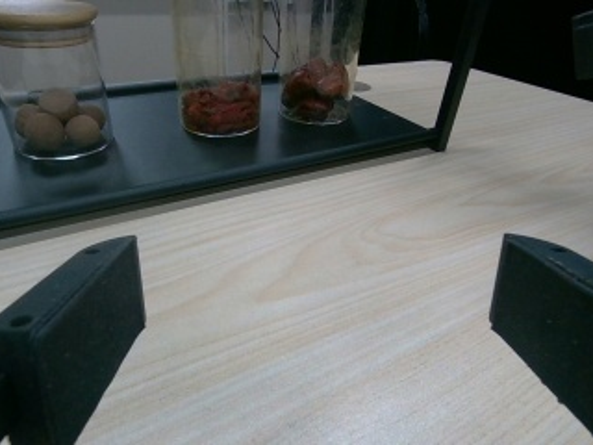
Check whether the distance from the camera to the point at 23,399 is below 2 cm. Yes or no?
No.
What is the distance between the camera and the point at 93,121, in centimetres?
Approx. 25.9 cm.
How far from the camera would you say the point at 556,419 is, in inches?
Approx. 5.6 in.
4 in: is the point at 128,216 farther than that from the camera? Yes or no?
Yes.
